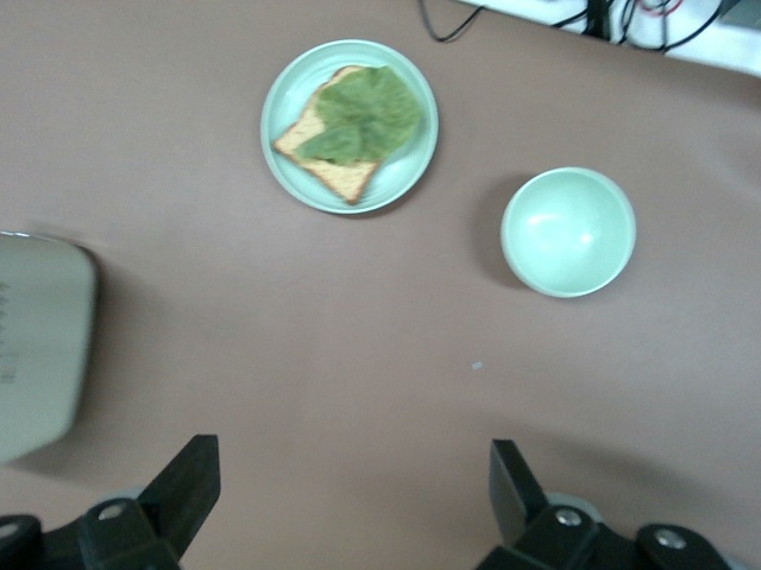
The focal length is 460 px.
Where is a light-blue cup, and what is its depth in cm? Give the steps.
Pixel: (568, 228)
Opposite edges: (504, 253), (631, 211)
Size in pixels = sqrt((631 - 504)^2 + (253 - 211)^2) = 134 px
Real size ≈ 13.7 cm
Distance = focal length * real size / size in pixels = 460 * 13.7 / 134 = 47.0 cm
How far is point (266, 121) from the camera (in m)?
0.53
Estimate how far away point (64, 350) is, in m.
0.52
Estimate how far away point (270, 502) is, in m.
0.56
